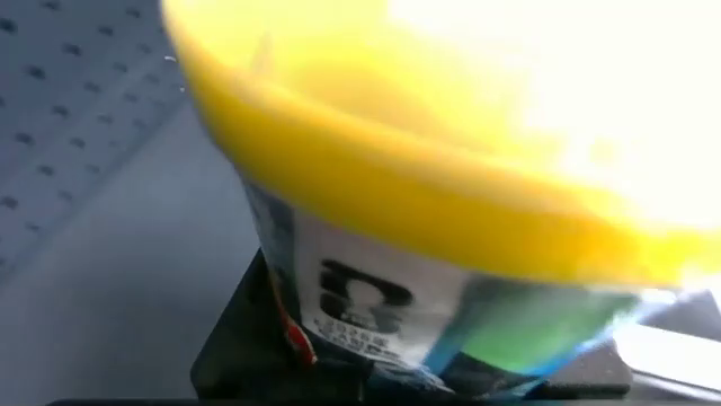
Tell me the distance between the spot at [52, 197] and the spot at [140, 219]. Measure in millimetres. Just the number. 52
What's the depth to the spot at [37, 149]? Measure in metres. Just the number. 0.222
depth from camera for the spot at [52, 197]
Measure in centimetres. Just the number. 23.5
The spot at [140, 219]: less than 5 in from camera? No.
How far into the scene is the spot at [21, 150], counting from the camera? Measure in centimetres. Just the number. 21.3
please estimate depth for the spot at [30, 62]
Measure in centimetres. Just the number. 20.7
